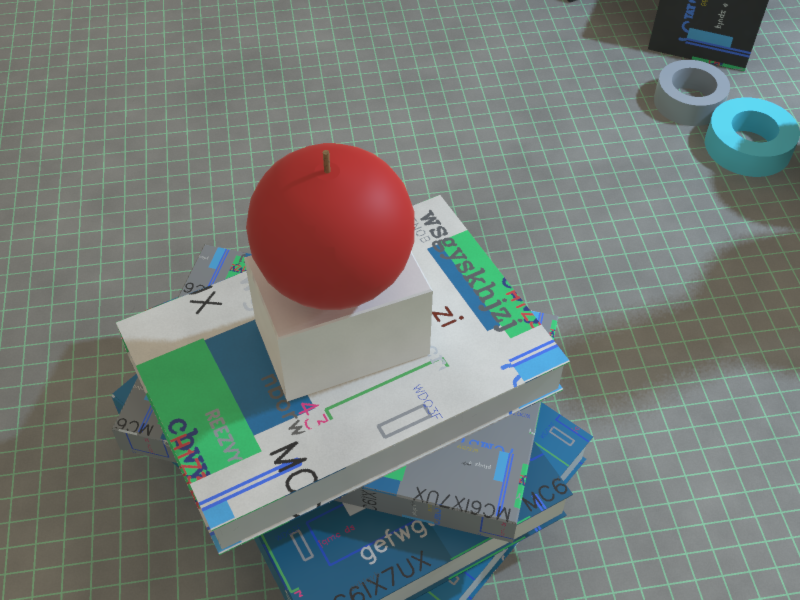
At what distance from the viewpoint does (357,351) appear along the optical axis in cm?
45.4

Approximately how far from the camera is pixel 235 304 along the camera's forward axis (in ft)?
1.633

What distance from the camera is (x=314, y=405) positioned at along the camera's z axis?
0.462 metres

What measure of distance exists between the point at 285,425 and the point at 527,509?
12.3 cm

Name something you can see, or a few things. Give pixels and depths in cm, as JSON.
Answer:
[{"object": "book", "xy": [347, 425], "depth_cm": 45.6}]

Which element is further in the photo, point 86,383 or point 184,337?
point 86,383

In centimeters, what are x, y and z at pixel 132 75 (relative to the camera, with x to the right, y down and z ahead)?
(-19.9, -16.7, 75.0)

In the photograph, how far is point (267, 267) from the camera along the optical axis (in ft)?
1.320

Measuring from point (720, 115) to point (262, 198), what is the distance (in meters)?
0.415

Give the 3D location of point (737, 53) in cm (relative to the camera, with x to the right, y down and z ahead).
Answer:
(25.0, -18.2, 74.5)

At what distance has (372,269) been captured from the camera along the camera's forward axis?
39.6cm

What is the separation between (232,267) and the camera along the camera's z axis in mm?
545

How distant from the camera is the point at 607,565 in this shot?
515 mm

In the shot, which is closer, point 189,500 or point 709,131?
point 189,500

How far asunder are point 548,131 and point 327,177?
1.167 ft

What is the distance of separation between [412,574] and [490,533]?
0.041 m

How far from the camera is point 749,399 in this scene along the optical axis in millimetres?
577
